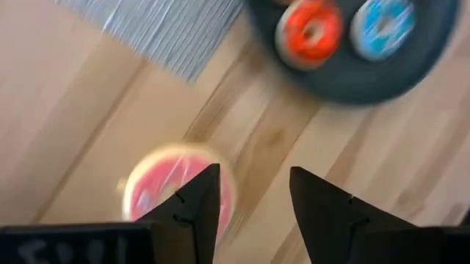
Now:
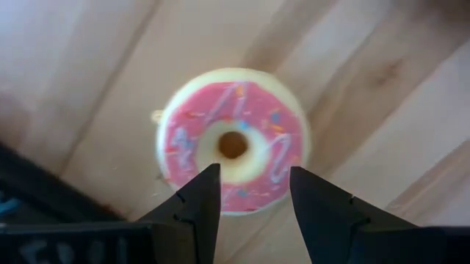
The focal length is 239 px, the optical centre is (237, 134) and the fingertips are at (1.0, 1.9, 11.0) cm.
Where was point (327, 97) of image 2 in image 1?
[242, 157]
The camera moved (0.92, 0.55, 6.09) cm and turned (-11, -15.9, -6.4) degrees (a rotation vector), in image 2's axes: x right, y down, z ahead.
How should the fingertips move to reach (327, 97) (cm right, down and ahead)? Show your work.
In image 1: (242, 157)
Lens distortion: small
With the camera's turn undone = (242, 157) rotated by (11, 15.9, 6.4) degrees = (310, 115)
Parallax in y = 115 − 97 = 18 px
Pixels from centre = 115 − 134 = -19 px
Depth = (focal length × move down − pixels from centre × move ahead) ÷ parallax = (239 × 0.55 − (-19) × 6.09) ÷ 18 = (131.45 − (-115.71)) ÷ 18 = 247.16 ÷ 18 = 13.7 cm
Right of the camera = (x − centre x) × depth ÷ focal length = (327 − 237) × 13.7 ÷ 239 = 5.2 cm
Down from the camera = (y − centre y) × depth ÷ focal length = (97 − 134) × 13.7 ÷ 239 = -2.1 cm
From the fingertips = (right, down, depth) − fingertips = (5.2, -2.1, 13.7) − (1.0, 1.9, 11.0) = (4.2, -4.0, 2.7) cm
Would closing now pinch that exact spot? no
